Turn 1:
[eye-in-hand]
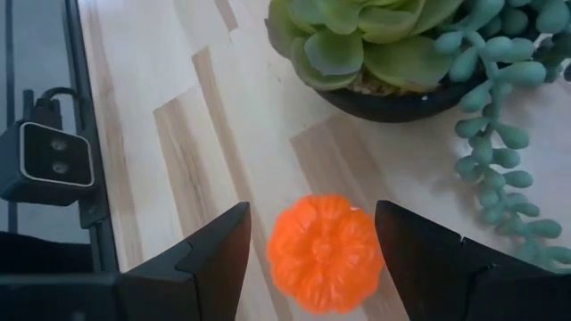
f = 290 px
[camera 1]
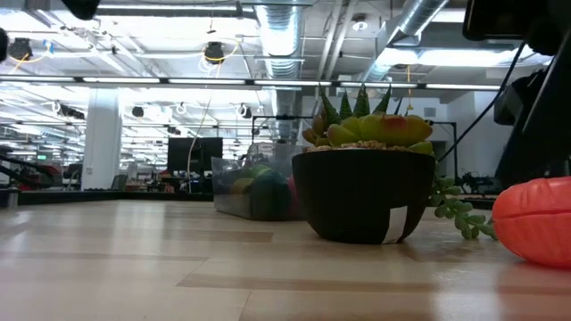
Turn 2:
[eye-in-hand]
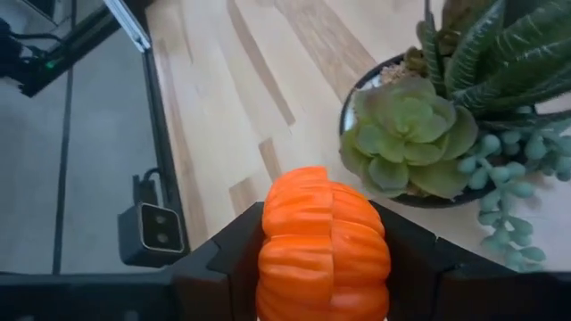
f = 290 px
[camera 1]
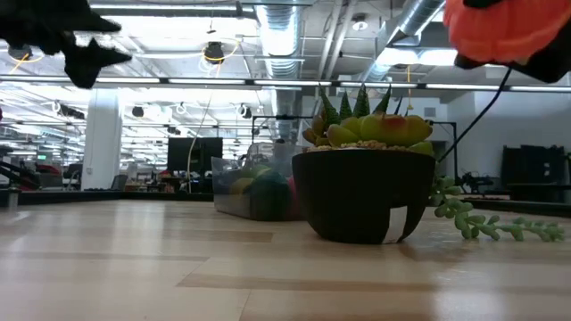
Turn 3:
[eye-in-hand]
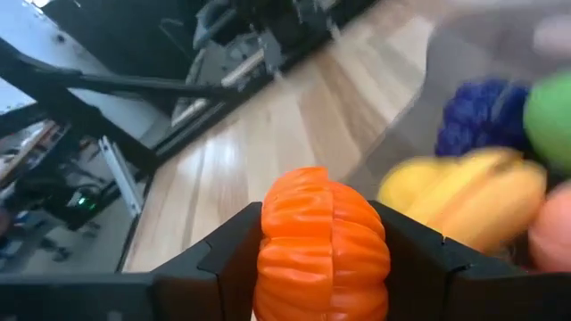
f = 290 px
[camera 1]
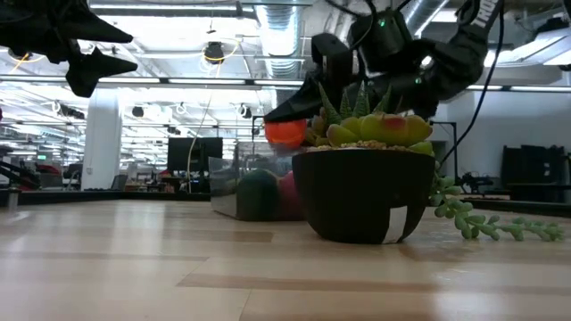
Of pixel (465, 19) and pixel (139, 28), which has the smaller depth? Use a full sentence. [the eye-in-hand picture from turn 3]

Of pixel (465, 19) and pixel (139, 28), the lower depth value goes to pixel (465, 19).

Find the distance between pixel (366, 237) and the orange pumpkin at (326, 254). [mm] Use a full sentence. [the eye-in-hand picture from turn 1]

The distance from pixel (366, 237) to the orange pumpkin at (326, 254) is 18 mm.

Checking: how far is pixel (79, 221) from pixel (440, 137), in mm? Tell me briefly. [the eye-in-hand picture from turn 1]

The straight-line distance between pixel (79, 221) and pixel (440, 137) is 249 mm.

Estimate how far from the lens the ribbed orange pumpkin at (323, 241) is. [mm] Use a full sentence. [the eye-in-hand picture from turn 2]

From where the picture was taken, the ribbed orange pumpkin at (323, 241) is about 71 mm away.

